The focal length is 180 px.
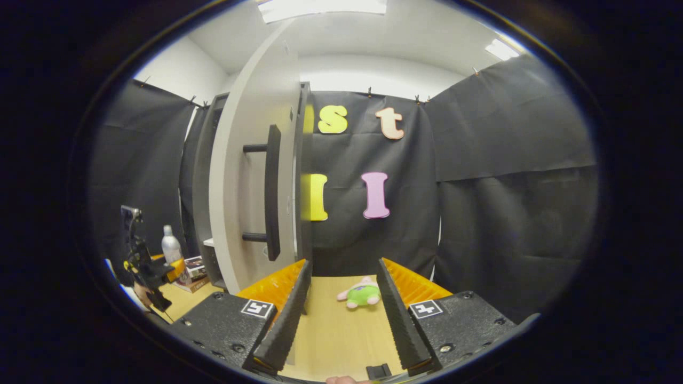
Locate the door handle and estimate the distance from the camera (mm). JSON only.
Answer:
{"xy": [272, 192], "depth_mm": 158}

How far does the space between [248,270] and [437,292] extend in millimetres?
174

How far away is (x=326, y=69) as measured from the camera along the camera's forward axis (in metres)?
1.077

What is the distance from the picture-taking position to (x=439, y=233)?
1014 millimetres

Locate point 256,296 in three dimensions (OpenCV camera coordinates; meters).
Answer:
(-0.054, 0.071, 0.079)

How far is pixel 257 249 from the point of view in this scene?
18.4cm

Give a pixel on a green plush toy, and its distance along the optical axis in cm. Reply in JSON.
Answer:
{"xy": [362, 294], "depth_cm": 61.7}

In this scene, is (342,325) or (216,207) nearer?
(216,207)

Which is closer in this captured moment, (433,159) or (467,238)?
(467,238)

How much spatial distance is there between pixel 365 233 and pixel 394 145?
2.203ft

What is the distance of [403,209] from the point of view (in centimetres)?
103.0

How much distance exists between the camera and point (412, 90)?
106.1 centimetres

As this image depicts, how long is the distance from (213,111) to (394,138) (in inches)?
40.91

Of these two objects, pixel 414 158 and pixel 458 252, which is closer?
pixel 458 252

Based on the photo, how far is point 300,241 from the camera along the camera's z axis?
479 mm

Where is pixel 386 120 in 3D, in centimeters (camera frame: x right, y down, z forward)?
(30.0, -59.0, 104.1)

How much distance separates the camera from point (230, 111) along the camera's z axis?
0.381ft

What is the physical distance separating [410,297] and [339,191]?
964 mm

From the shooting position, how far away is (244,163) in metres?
0.155
